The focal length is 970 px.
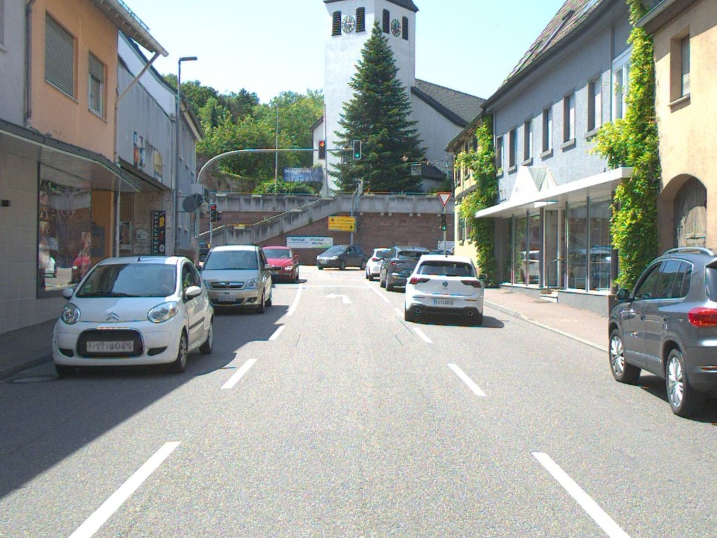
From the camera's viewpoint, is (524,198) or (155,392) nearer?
(155,392)

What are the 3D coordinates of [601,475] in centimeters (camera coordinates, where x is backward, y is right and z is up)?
(-705, 178, -144)

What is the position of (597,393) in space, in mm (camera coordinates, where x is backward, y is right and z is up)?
(-11214, 2785, -1379)

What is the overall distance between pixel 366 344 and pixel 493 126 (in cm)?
2284

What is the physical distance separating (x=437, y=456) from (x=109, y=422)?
3.39m

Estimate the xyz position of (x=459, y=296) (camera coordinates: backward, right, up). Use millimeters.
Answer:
(-20714, 2164, -567)

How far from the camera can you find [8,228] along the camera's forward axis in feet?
55.5

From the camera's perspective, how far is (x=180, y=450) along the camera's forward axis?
7.69 m

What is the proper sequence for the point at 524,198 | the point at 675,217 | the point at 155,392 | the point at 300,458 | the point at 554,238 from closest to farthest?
the point at 300,458 → the point at 155,392 → the point at 675,217 → the point at 524,198 → the point at 554,238

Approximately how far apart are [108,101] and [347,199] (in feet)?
164

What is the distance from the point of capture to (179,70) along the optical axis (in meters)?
37.5

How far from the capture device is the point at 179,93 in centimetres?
3779

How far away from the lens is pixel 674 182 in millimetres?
18830

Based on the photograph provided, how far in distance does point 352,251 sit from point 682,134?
42.9 m

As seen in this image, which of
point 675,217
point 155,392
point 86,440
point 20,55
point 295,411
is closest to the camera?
point 86,440

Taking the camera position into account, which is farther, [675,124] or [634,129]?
[634,129]

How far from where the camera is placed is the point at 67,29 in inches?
808

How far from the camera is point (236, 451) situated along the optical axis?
7609mm

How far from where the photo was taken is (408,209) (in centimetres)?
7422

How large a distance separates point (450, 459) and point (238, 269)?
57.5 feet

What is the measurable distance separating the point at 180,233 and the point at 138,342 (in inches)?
1155

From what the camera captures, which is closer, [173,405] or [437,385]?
[173,405]

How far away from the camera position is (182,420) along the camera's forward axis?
9060mm
